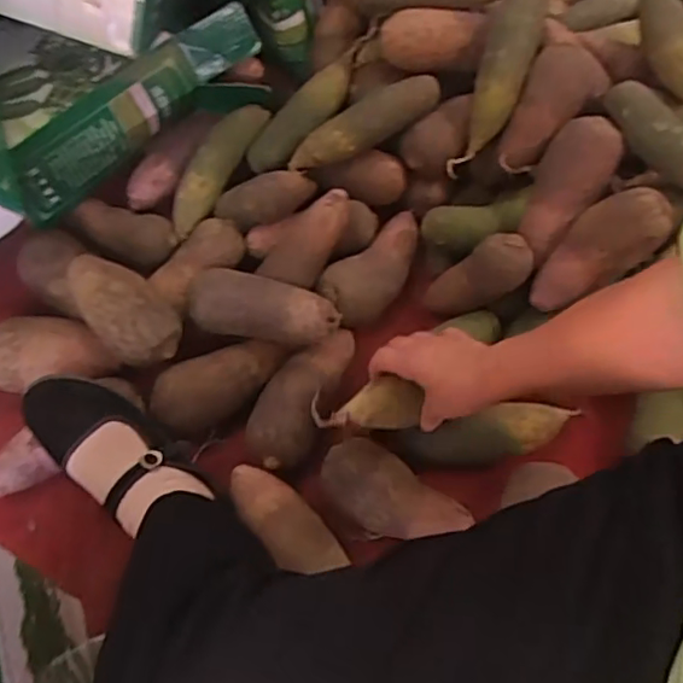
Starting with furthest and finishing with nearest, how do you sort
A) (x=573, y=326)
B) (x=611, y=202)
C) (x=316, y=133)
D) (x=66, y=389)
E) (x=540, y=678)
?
1. (x=316, y=133)
2. (x=611, y=202)
3. (x=66, y=389)
4. (x=573, y=326)
5. (x=540, y=678)

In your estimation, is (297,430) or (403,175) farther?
(403,175)

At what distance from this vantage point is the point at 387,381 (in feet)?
2.131

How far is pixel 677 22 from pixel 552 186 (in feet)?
0.927

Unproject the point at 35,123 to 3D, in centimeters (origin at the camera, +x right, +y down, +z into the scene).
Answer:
(-34.6, -24.6, 72.1)

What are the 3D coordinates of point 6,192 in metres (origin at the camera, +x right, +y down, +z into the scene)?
(-0.341, -0.152, 0.649)

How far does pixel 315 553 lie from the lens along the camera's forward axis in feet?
2.083

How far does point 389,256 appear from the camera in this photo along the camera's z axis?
839mm

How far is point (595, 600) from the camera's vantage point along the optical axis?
1.145 feet

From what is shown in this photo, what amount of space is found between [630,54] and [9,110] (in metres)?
0.752

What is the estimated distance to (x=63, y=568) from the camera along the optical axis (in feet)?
2.316

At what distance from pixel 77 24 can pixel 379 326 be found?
47.8 cm

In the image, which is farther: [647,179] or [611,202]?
[647,179]

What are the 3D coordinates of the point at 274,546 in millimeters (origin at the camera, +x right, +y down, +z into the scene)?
(-64, 190, 632)

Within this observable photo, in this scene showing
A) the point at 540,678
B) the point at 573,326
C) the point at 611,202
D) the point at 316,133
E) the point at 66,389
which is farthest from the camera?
the point at 316,133

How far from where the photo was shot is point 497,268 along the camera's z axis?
77.8cm

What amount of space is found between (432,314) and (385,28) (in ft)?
1.146

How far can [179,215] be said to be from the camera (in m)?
0.844

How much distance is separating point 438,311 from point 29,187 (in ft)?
1.672

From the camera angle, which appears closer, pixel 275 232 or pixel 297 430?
pixel 297 430

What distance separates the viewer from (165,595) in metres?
0.510

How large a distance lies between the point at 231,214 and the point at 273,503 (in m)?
0.361

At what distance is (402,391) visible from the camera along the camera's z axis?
0.648m
